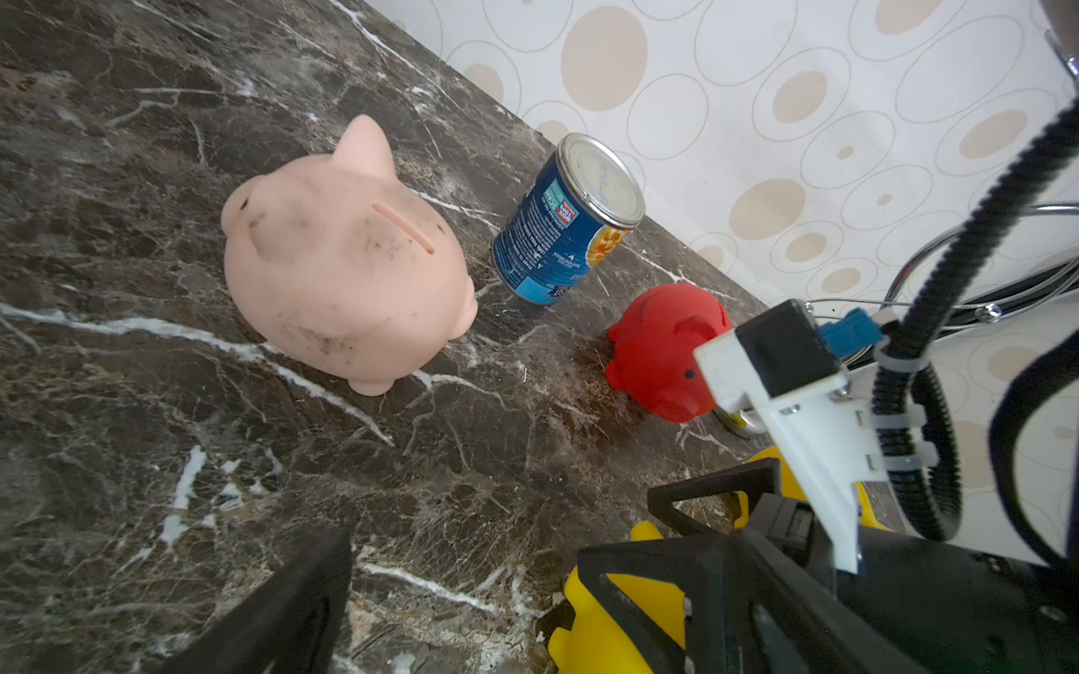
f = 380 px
Estimate the blue-labelled soup can at [582, 206]'s real width, not how big it looks in the image. Tell me briefly.
Answer: Something like 7.7 cm.
Between the red piggy bank at [676, 317] and the pink pig at [346, 274], which is nearer the lens? Tell me briefly.
Answer: Going with the pink pig.
Tell me the distance between the camera and the blue-labelled soup can at [582, 206]. Tell me briefly.
Answer: Looks like 26.8 cm.
